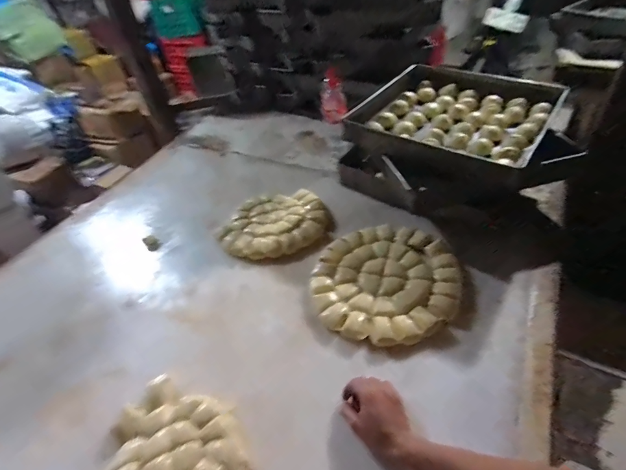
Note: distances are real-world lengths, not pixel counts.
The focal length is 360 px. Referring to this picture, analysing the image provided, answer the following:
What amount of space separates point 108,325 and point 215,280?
0.860 ft

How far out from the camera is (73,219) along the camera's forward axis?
1068mm

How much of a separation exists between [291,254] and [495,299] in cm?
42.8

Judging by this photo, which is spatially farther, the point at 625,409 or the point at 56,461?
the point at 625,409

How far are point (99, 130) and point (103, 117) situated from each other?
0.335 ft

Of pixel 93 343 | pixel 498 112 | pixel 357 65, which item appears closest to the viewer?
pixel 93 343

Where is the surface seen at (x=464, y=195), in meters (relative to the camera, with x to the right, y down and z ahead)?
(0.335, -0.087, 0.807)

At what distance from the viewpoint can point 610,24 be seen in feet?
3.869

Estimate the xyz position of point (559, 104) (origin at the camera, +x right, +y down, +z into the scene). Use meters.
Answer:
(0.621, -0.328, 0.919)

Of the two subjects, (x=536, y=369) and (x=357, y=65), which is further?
(x=357, y=65)

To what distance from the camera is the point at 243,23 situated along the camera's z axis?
6.106 feet

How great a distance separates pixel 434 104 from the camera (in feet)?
3.227

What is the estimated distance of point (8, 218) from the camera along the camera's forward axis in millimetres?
2153

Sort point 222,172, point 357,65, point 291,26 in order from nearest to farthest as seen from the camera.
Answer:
point 222,172
point 357,65
point 291,26

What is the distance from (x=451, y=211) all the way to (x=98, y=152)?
8.249 feet

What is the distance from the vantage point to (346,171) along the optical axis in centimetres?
98.0

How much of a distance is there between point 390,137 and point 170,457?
727mm

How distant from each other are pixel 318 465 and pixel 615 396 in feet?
4.482

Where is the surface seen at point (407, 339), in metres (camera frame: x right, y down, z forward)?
(0.166, 0.184, 0.639)

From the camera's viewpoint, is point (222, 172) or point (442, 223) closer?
point (442, 223)

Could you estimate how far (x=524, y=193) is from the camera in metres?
0.926

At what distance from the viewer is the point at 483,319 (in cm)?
67.5

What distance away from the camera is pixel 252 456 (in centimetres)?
54.1
